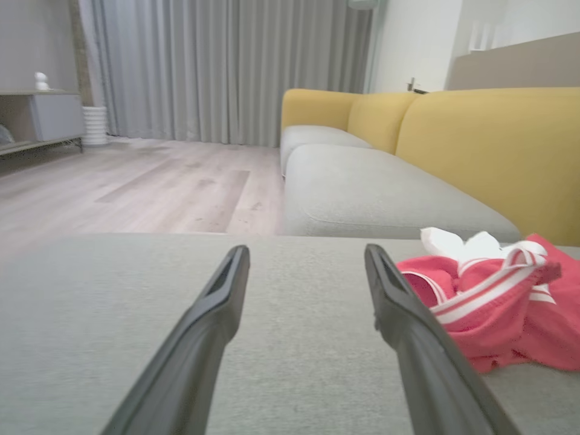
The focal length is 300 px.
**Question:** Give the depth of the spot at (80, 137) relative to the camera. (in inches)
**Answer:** 100.2 in

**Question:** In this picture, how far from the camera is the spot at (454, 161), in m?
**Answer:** 1.076 m

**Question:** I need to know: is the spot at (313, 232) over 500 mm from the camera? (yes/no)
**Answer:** Yes

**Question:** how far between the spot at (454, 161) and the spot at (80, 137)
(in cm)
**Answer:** 282.4 cm

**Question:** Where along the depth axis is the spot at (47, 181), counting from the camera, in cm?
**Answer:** 184.5 cm

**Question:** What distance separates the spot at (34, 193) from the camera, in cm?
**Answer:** 163.6 cm

